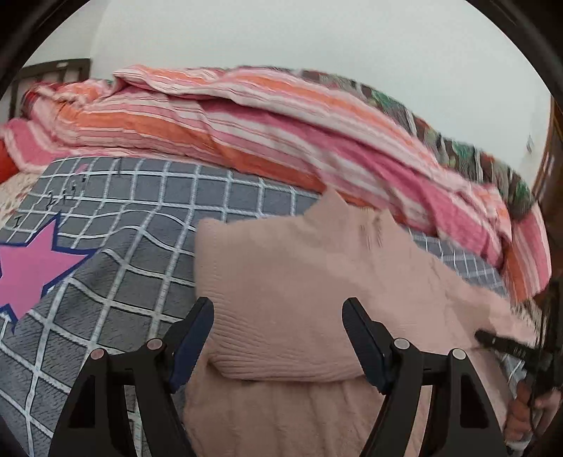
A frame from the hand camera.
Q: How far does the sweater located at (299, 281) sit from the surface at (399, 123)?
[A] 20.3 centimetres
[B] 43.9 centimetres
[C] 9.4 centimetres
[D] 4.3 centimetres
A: [B] 43.9 centimetres
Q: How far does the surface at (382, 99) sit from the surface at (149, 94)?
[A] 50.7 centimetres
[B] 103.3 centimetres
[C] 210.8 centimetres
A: [A] 50.7 centimetres
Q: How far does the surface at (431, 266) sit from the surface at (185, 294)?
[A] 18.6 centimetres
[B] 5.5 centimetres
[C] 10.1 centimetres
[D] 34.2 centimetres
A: [D] 34.2 centimetres
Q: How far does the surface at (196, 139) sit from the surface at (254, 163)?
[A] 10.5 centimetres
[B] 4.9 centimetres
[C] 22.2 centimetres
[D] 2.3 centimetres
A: [A] 10.5 centimetres
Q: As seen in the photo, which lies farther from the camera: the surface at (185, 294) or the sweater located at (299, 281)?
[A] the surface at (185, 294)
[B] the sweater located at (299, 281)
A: [B] the sweater located at (299, 281)
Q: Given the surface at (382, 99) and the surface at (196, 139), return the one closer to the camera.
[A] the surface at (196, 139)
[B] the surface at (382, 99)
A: [A] the surface at (196, 139)
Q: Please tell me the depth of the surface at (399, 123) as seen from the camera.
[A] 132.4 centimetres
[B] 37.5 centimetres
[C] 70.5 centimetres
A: [B] 37.5 centimetres
